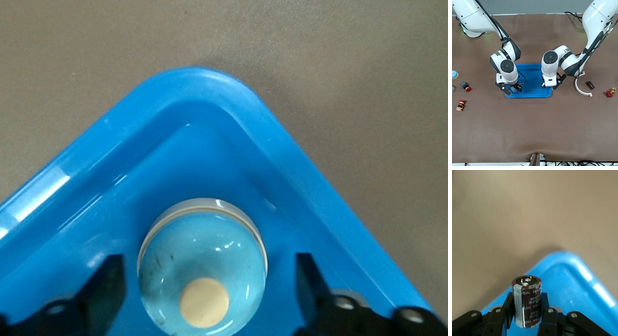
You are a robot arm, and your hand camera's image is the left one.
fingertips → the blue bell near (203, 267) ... 0.03 m
